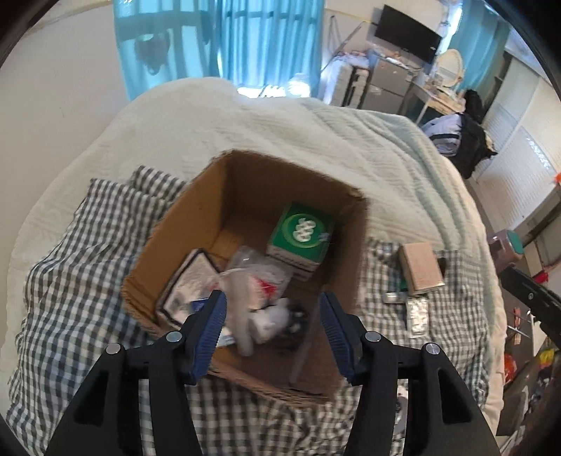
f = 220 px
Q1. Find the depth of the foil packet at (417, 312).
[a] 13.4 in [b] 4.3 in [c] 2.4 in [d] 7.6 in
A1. a

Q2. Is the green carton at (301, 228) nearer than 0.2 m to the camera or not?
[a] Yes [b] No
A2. b

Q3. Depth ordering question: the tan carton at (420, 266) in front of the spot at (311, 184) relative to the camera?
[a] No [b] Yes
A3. a

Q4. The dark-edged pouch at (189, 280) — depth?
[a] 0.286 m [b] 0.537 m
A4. a

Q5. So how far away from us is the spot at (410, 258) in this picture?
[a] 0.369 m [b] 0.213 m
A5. a

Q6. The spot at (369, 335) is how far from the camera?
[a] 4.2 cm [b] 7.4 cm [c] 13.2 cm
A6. b

